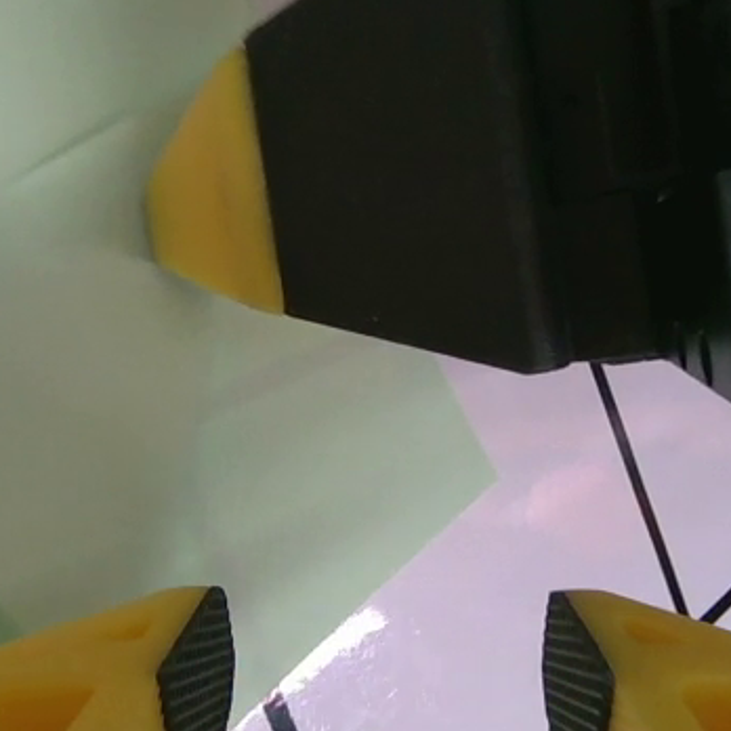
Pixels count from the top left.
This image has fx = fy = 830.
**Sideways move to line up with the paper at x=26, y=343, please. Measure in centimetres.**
left: 5.5

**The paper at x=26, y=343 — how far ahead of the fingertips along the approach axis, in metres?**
0.043

